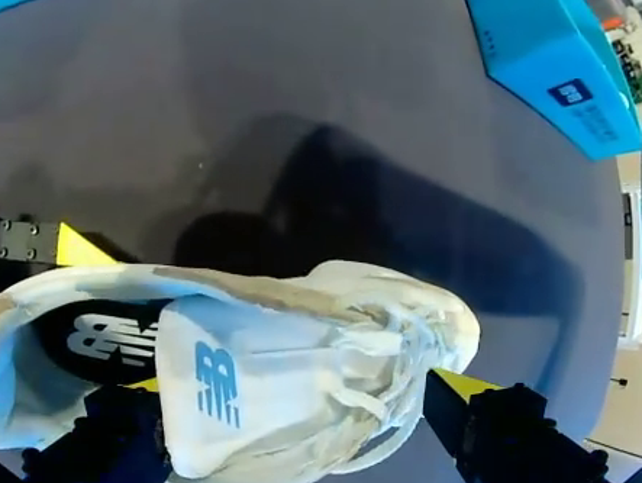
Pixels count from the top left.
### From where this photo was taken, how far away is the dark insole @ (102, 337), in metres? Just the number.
0.114

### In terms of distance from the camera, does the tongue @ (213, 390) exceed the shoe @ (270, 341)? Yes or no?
No

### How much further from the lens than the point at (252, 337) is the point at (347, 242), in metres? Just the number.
0.105

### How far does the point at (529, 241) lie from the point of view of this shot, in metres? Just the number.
0.296

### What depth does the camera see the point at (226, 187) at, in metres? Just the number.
0.185

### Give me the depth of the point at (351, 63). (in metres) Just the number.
0.223

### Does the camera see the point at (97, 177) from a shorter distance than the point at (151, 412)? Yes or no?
No

